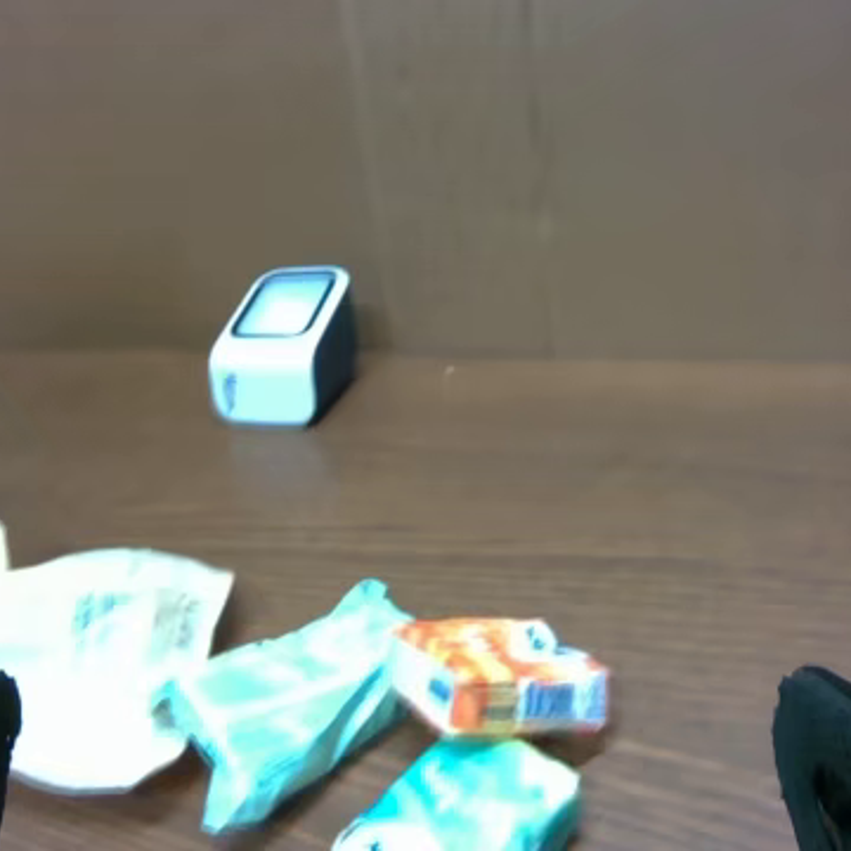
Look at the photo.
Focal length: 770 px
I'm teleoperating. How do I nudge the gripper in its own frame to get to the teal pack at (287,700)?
Left by 2.0 inches, down by 6.2 inches, forward by 6.3 inches.
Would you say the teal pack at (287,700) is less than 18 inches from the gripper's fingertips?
Yes.
